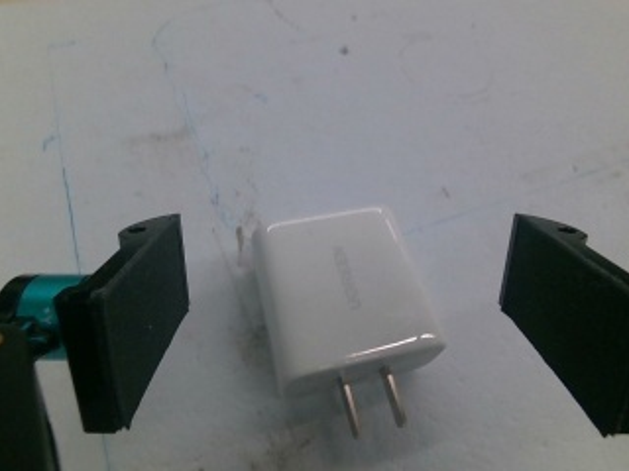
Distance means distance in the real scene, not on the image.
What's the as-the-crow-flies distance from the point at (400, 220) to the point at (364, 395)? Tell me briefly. They're about 6.9 cm apart.
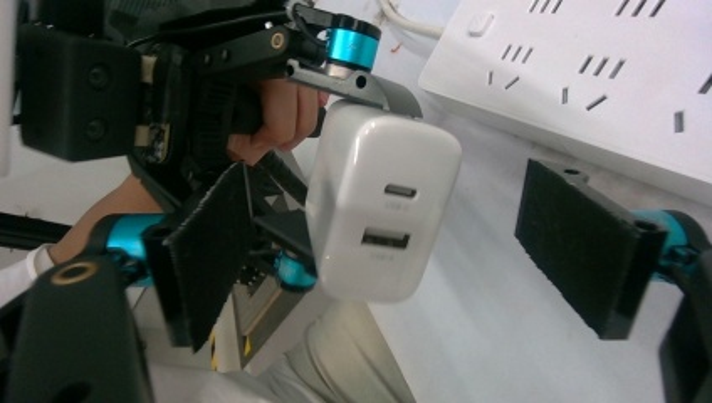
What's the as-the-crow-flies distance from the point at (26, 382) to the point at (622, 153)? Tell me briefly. They're about 16.8 cm apart.
